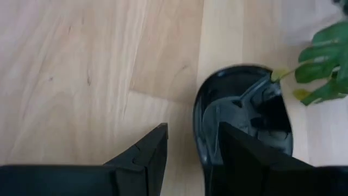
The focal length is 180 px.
Query: How far would the fingers have to move in a straight line to touch the plant located at 320,70? Report lengths in cm. Tell me briefly.
Result: 11.8cm in a straight line.
